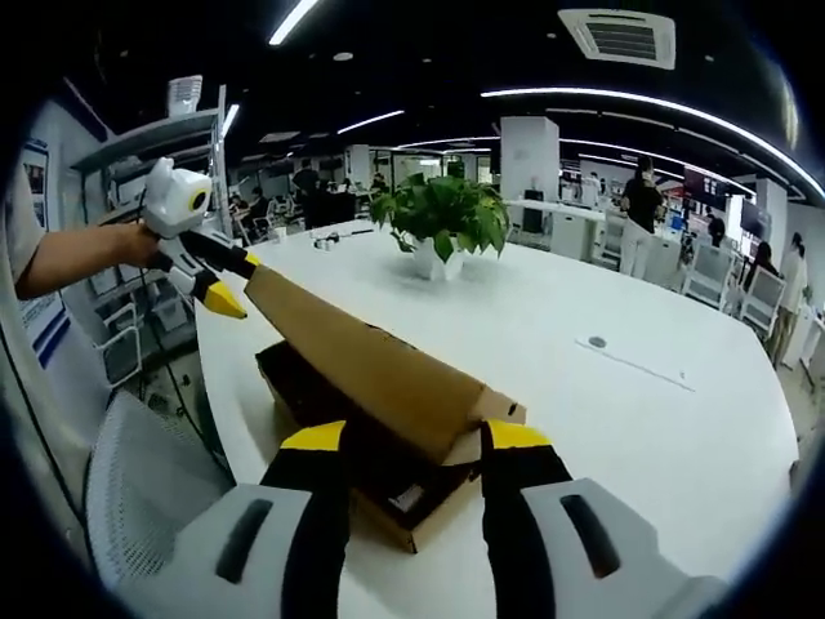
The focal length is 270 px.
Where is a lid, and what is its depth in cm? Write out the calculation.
Location: (373, 368)
Edge pixels: (340, 390), (378, 327)
Size in pixels = sqrt((378 - 340)**2 + (390 - 327)**2) = 74 px
True size ~ 3.9 cm
Distance = focal length * true size / size in pixels = 270 * 3.9 / 74 = 14.2 cm
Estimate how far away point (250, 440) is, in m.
0.281
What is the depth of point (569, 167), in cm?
513.3
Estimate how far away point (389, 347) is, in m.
0.134
